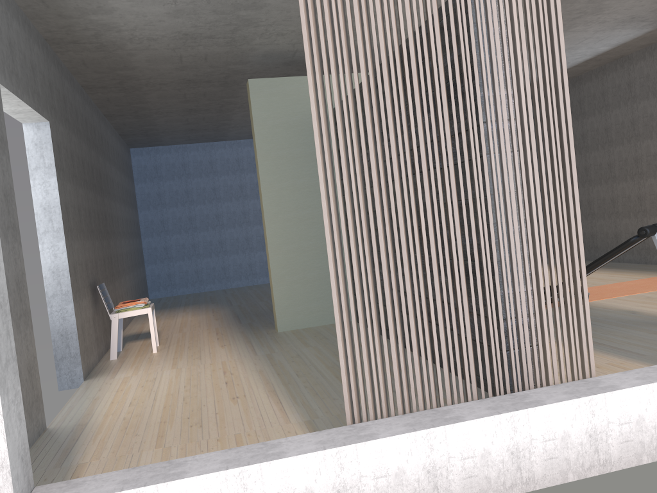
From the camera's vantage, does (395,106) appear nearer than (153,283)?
Yes

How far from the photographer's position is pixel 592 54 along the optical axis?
7232 mm

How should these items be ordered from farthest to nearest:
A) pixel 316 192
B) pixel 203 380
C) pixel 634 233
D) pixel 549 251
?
pixel 634 233
pixel 316 192
pixel 203 380
pixel 549 251

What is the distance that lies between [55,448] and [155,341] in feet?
7.60

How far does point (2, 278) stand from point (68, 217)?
303cm

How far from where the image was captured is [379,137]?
2.20 metres

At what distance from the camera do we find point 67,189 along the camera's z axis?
476 centimetres

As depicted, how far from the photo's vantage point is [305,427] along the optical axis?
9.58 feet

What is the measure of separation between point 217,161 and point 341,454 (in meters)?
9.26

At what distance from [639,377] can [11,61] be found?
155 inches

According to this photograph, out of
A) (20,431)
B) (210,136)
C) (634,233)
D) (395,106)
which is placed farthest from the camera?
(210,136)

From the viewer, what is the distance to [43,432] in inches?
131

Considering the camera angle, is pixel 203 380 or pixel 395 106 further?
pixel 203 380

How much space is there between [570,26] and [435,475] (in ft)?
17.7

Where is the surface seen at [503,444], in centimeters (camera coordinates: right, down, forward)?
(65, 73, 210)

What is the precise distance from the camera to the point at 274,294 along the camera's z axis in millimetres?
5665

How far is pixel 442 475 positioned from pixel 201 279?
904cm

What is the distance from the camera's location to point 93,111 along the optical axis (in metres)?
6.70

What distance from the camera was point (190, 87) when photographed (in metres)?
6.61

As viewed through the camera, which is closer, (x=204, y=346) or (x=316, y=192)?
(x=204, y=346)

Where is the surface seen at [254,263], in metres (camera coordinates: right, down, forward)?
(-1.41, 0.32, 10.86)

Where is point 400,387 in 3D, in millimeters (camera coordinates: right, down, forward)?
(281, 553, 2235)

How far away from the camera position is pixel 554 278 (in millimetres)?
2367
